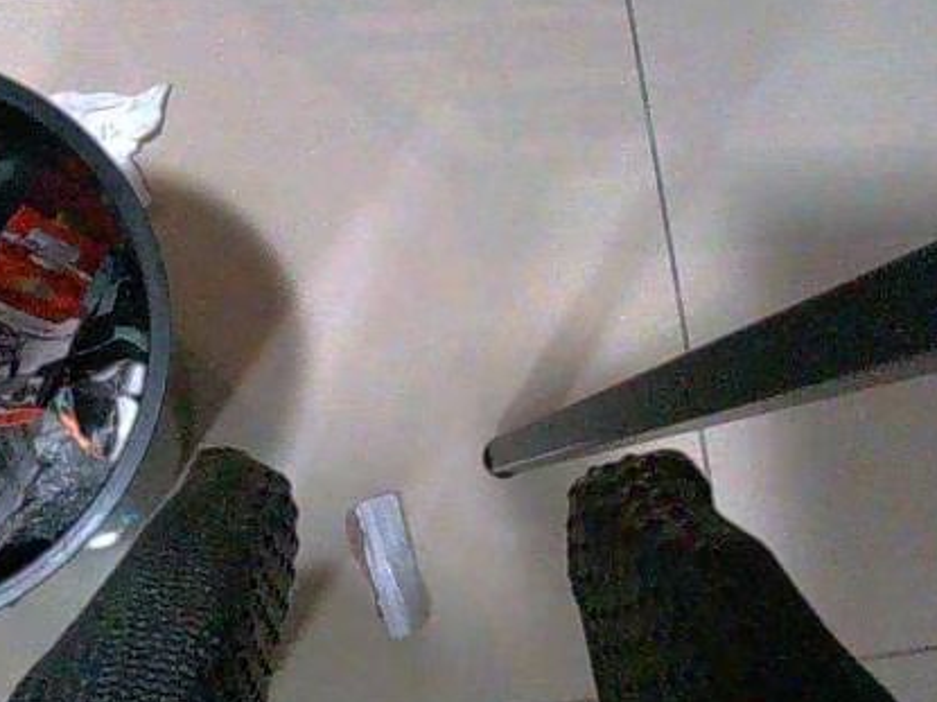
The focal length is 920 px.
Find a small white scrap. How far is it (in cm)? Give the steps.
Position in the image: (387, 560)
Edges: (370, 497), (407, 637)
Apparent size = √((407 - 370)² + (637 - 497)²) = 145 px
Real size ≈ 9.6 cm
Depth = focal length × real size / apparent size = 920 × 9.6 / 145 = 60.9 cm
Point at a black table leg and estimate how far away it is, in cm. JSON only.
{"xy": [798, 357], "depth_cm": 22.1}
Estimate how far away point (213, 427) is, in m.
0.610
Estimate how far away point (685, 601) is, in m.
0.073
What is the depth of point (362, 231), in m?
0.629
